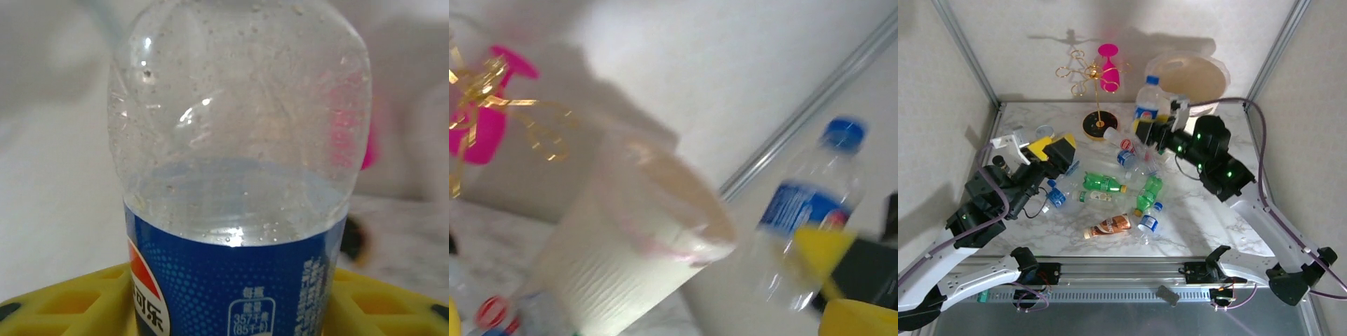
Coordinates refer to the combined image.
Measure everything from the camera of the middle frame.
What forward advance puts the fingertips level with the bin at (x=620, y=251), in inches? 14.2
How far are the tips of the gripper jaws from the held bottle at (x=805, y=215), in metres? 0.220
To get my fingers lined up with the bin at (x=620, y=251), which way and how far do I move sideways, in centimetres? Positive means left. 3.1
